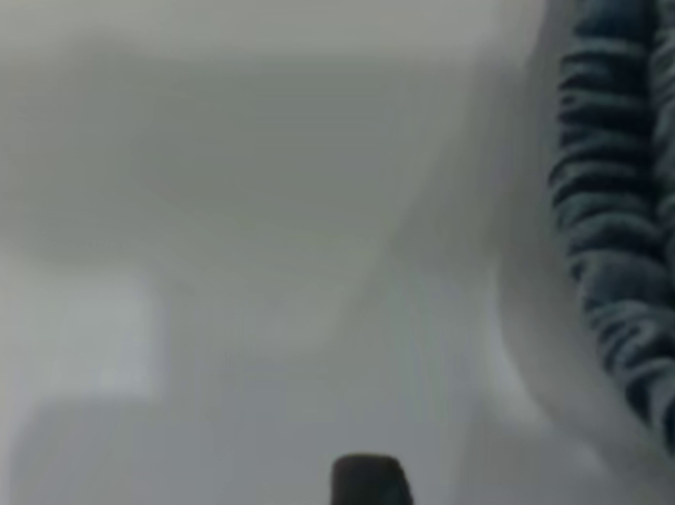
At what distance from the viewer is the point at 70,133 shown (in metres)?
0.168

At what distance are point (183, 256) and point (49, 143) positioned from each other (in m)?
0.025

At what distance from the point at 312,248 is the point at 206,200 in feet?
0.056

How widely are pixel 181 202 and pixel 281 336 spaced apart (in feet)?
0.080

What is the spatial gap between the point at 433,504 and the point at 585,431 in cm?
2.6

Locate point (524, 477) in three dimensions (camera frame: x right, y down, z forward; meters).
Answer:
(0.027, 0.033, 0.175)

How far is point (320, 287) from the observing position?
0.173m

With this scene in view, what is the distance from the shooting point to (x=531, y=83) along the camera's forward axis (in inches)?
7.16

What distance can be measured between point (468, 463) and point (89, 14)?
8.6cm

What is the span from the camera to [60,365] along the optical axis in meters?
0.165

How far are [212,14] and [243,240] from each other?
0.034 m

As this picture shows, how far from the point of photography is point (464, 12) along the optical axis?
18.1cm

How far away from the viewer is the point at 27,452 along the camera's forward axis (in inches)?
6.41

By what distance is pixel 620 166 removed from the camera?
0.171m

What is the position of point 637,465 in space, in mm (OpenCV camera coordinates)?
(45, 32, 179)

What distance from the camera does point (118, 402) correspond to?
16.6 centimetres

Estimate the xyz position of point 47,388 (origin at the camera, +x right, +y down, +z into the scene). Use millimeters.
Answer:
(-41, 19, 165)

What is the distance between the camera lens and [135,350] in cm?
16.8
